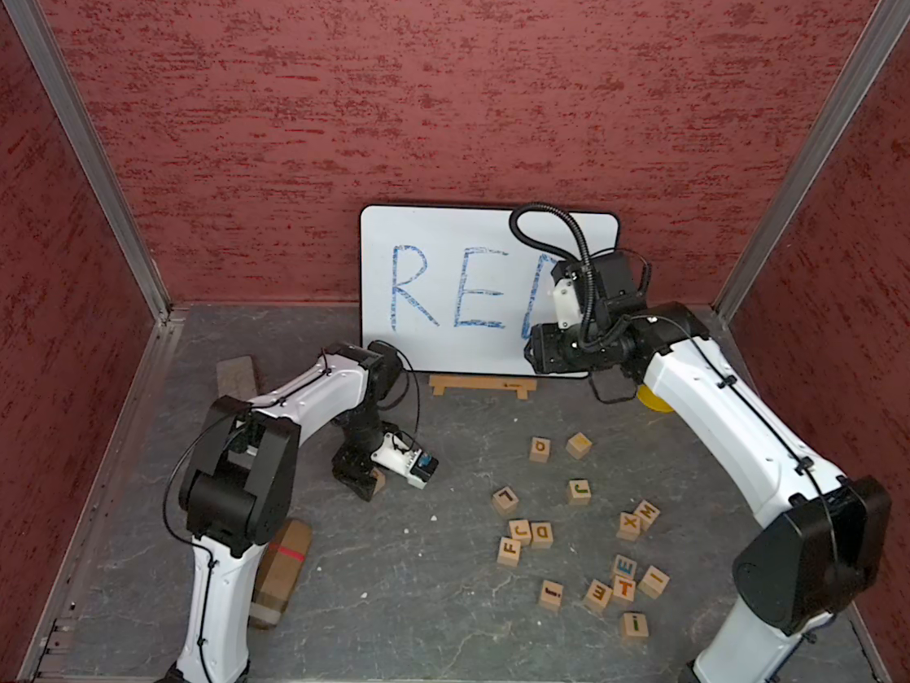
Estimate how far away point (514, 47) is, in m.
0.86
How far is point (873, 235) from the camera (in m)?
0.88
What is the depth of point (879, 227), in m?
0.86
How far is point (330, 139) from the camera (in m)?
0.97
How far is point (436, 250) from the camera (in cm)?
96.3
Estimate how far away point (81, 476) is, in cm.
99.4
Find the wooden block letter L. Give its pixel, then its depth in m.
(504, 501), 0.928 m
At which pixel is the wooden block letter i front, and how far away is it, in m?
(633, 623), 0.814 m
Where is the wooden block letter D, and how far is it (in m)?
(541, 535), 0.896 m
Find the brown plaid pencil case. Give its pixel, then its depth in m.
(275, 584), 0.842 m
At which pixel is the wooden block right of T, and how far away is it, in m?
(653, 582), 0.850 m
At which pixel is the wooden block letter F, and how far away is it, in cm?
(509, 551), 88.0 cm
